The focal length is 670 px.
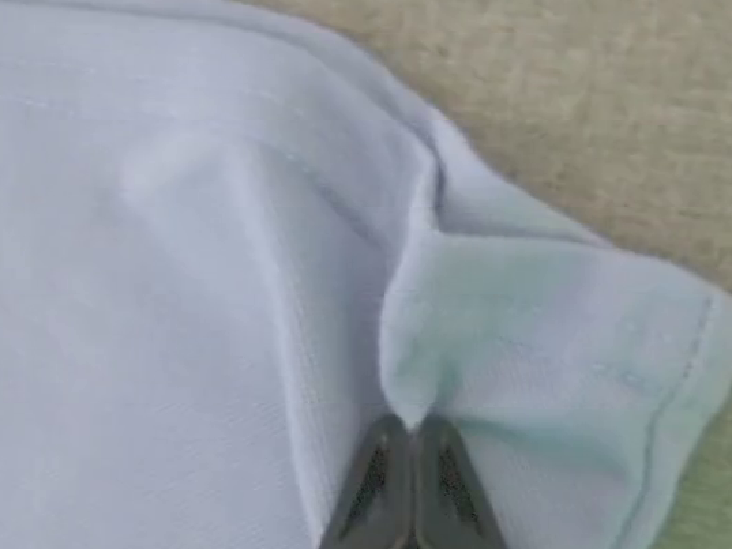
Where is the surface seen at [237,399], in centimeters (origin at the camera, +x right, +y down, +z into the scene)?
(-2.6, 2.6, 13.7)

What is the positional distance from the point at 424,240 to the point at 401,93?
0.035 metres

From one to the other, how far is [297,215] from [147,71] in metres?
0.048

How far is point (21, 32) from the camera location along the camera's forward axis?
15.9 centimetres

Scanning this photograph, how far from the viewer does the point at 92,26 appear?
0.505 ft

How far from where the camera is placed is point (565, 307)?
11.8cm

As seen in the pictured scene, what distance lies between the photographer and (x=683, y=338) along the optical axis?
112 mm

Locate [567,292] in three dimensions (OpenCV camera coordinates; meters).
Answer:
(0.036, 0.003, 0.118)

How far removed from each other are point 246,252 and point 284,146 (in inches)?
0.88

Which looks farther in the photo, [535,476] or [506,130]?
[506,130]

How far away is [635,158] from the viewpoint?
0.126 metres

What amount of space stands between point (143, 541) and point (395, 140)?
0.312 ft

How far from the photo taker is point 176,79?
0.482ft

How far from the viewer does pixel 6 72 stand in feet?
0.523

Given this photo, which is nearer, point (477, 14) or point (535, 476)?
point (535, 476)

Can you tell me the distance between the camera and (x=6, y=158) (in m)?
0.157

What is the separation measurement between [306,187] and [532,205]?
0.144ft

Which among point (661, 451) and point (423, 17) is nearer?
point (661, 451)

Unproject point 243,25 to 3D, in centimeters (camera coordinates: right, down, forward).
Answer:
(-2.5, -5.1, 14.7)

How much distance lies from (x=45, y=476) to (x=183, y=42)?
0.311 ft

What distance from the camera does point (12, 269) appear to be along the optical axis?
0.496 ft
